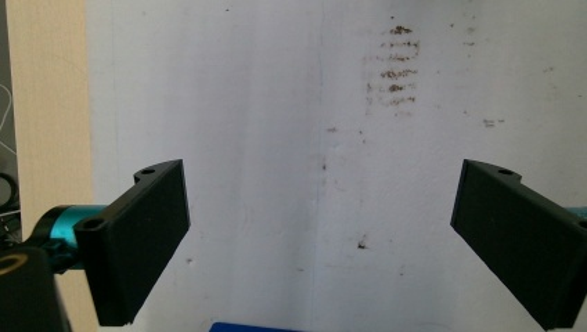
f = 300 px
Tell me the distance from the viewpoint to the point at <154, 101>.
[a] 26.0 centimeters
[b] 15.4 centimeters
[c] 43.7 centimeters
[a]
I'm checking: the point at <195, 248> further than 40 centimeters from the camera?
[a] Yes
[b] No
[b]
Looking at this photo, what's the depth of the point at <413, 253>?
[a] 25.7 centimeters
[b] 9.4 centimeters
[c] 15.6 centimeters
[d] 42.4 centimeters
[a]
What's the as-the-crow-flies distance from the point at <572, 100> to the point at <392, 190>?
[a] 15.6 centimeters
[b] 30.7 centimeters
[a]
